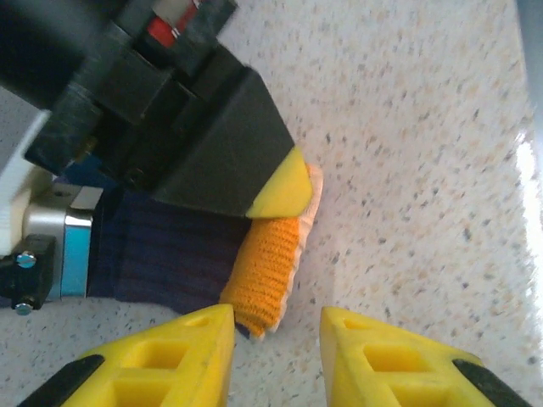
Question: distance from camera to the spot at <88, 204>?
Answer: The spot at <88, 204> sits about 13.3 centimeters away.

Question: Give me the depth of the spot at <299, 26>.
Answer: Estimated at 21.8 centimeters.

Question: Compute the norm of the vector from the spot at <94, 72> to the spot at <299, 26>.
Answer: Close to 17.3 centimeters.

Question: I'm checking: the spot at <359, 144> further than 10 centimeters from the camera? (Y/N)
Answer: Y.

